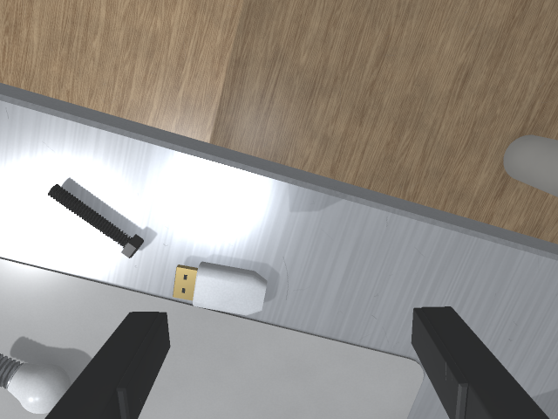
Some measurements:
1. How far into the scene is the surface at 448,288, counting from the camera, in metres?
0.186
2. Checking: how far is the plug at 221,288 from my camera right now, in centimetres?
17.8
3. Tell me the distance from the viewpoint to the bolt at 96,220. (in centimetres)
17.4
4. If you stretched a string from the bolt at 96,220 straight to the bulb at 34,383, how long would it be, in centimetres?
7.6
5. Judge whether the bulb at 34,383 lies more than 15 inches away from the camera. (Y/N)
N
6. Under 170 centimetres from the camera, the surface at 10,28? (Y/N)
Y
